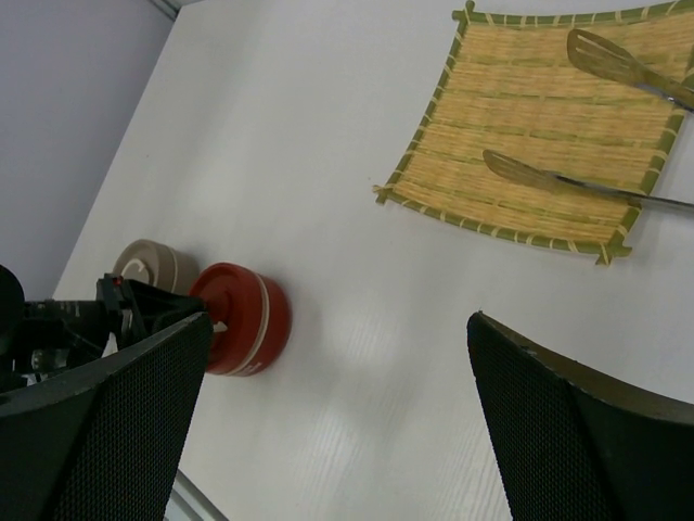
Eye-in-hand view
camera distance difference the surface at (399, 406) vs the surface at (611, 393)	28.2 centimeters
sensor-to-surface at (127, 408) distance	9.3 centimeters
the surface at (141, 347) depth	10.7 centimeters
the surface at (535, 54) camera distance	38.2 centimeters
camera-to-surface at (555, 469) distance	8.9 centimeters
